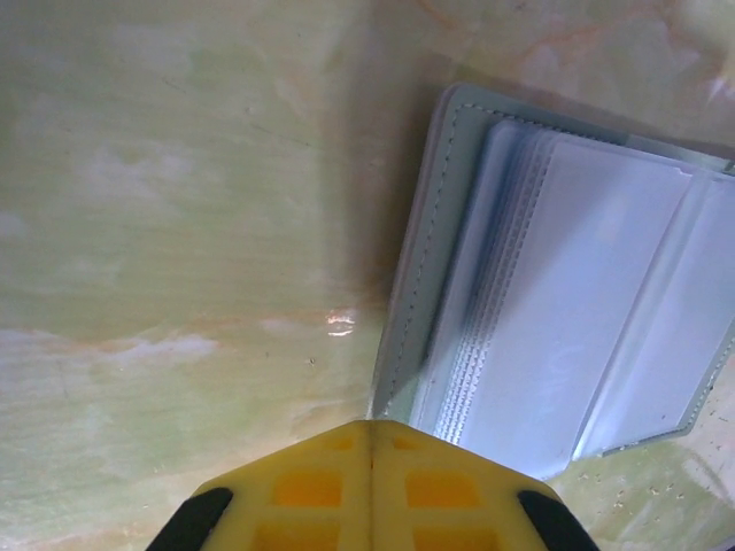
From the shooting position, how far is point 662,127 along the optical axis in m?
0.12

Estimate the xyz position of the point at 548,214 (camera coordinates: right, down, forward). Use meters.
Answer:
(0.037, -0.012, 0.091)

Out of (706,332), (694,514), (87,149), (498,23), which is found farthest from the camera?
(694,514)

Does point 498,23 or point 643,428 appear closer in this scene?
point 498,23

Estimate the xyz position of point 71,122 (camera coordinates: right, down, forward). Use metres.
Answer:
(-0.041, -0.021, 0.061)

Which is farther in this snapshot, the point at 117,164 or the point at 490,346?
the point at 490,346

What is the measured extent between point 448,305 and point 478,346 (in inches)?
0.50

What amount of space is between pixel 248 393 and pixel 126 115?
0.06 meters

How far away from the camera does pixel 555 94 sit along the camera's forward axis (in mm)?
97

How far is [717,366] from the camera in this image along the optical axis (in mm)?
171

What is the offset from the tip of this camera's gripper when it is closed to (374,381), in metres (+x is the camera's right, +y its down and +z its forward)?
(0.001, -0.006, 0.007)

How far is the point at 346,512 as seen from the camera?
0.06 metres

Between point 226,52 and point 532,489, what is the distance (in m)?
0.08

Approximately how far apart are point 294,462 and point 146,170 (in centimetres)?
5.1

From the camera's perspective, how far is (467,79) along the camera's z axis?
0.09m

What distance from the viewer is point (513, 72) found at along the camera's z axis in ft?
0.30

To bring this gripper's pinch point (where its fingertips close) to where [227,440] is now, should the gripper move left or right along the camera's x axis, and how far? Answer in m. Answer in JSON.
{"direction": "left", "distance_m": 0.030}

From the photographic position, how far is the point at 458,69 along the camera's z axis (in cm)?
8.4

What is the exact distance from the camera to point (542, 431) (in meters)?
0.12

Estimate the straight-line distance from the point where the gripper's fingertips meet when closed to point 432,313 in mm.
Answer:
25

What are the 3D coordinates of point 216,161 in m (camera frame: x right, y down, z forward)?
(-0.024, -0.018, 0.072)

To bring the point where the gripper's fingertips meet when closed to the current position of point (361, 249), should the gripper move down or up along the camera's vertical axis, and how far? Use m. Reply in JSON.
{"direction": "up", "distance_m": 0.035}

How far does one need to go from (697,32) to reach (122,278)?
0.14m

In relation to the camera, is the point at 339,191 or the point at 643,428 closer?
the point at 339,191

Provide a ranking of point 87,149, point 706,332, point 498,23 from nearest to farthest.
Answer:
point 87,149 < point 498,23 < point 706,332

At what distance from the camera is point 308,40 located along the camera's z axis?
0.07 meters
